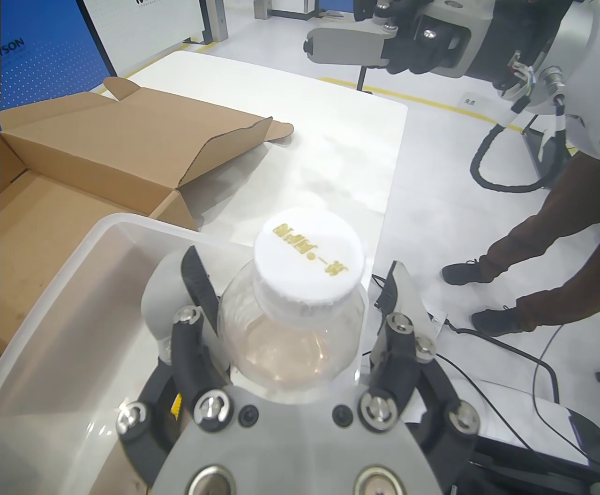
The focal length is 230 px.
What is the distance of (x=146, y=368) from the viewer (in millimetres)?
197

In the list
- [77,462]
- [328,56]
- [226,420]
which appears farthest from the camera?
[77,462]

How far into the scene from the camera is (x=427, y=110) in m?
1.94

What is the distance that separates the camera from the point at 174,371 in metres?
0.07

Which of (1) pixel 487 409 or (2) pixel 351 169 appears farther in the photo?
(1) pixel 487 409

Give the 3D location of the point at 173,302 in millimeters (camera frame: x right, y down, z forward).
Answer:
(-52, 19, 94)

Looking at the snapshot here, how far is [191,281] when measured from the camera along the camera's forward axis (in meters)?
0.10

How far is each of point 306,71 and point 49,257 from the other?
9.185 ft

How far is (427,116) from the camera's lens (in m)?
1.89

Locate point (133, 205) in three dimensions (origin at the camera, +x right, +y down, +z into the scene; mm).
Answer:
(-202, -66, 270)

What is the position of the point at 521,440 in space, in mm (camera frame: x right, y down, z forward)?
(525, 424, 449)

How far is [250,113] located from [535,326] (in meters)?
1.22

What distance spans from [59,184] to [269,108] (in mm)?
363

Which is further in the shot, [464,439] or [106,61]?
[106,61]

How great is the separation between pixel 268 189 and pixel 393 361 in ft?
0.93

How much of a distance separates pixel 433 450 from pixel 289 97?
0.55 m

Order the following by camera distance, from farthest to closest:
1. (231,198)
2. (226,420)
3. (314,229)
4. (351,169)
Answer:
(351,169)
(231,198)
(314,229)
(226,420)

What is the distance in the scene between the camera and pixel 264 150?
360 mm

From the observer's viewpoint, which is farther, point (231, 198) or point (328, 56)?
point (231, 198)

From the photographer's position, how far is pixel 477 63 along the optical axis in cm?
14.0

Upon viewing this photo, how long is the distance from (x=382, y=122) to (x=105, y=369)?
0.55 m

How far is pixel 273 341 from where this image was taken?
93 millimetres

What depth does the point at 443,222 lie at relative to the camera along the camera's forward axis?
4.176 feet
